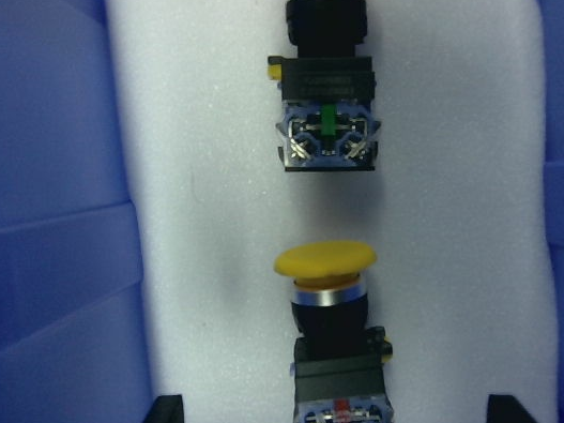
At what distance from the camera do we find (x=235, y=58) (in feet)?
0.66

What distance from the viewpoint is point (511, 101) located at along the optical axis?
196 millimetres

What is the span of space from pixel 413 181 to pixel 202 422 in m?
0.14

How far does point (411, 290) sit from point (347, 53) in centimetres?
9.9

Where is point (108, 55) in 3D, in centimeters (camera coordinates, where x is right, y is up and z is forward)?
(-7.0, 6.3, 20.4)

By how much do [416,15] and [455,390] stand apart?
0.15 meters

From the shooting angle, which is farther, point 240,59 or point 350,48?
point 240,59

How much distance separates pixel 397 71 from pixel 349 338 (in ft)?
0.35

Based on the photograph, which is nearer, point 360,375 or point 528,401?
point 360,375

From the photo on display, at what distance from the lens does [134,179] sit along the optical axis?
209mm

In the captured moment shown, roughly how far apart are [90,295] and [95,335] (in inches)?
0.58

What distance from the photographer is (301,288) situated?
0.598ft

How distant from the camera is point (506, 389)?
0.672 ft

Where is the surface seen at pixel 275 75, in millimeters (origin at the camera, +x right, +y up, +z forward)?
(-2, 48, 177)

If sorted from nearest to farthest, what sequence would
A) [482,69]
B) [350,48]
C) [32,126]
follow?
[32,126] < [350,48] < [482,69]

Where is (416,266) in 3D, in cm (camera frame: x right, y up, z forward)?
(5.6, -2.3, 20.5)

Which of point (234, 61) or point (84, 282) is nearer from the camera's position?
point (84, 282)

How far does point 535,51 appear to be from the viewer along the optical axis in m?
0.19

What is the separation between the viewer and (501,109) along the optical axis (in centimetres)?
19.7

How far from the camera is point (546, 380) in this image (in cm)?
20.3

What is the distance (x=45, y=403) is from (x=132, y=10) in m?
0.15

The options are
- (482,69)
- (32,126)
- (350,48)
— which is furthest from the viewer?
(482,69)

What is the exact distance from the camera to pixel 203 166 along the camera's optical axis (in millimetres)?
207
